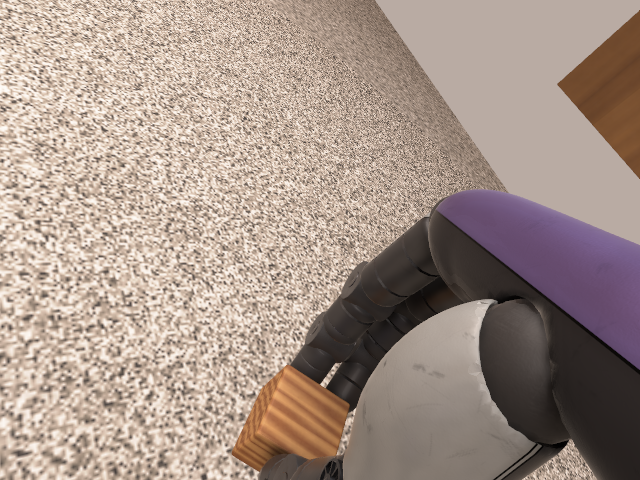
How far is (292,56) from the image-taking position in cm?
147.5

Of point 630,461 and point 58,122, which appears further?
point 58,122

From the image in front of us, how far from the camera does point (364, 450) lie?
0.470ft

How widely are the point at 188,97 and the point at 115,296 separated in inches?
21.91

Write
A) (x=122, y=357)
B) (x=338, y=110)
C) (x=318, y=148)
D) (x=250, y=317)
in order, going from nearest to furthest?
(x=122, y=357) < (x=250, y=317) < (x=318, y=148) < (x=338, y=110)

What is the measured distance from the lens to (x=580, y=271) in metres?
0.113

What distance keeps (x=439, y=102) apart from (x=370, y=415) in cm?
211.0

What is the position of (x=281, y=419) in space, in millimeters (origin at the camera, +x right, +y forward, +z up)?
(-22, 259, -103)

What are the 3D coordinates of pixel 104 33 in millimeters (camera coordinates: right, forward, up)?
(-480, 1002, 460)

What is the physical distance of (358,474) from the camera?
14.7cm

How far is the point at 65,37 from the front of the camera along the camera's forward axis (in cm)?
92.5

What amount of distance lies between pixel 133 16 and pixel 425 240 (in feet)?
3.792

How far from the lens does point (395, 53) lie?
2.121m

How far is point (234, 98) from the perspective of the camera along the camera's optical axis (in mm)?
1142

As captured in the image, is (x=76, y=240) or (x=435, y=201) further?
(x=435, y=201)

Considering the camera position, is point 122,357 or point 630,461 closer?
point 630,461

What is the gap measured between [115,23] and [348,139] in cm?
67.2

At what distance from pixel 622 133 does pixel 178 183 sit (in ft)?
14.863

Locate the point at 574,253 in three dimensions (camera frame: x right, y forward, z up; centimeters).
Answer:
(6.8, 12.0, -0.4)

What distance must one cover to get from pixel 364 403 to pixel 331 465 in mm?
36

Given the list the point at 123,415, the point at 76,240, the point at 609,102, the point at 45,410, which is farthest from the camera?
the point at 609,102

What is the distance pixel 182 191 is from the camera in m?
0.859

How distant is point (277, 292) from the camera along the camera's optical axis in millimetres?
846
